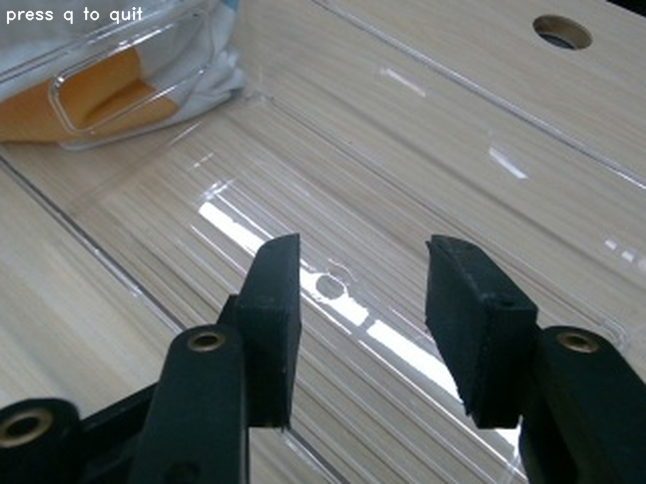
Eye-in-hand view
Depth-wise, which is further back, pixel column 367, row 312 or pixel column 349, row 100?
pixel column 349, row 100

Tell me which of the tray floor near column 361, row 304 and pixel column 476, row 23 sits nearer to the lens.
tray floor near column 361, row 304

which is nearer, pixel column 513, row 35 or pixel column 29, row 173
pixel column 29, row 173

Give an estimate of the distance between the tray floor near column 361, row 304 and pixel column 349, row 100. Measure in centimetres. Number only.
14.7

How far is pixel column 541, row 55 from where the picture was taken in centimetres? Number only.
33.9

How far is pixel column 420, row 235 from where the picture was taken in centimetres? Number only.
23.6

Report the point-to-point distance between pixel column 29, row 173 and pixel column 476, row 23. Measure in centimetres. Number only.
33.8

